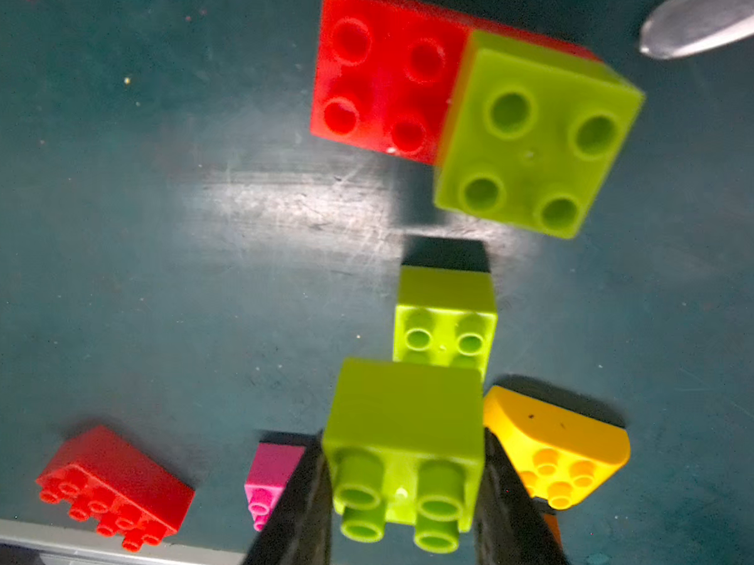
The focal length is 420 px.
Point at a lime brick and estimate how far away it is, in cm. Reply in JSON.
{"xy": [543, 111], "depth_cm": 7.6}
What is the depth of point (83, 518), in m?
0.21
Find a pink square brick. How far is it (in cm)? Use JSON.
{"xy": [276, 458], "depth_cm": 19.6}
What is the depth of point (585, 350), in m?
0.16
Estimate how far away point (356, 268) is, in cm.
14.6
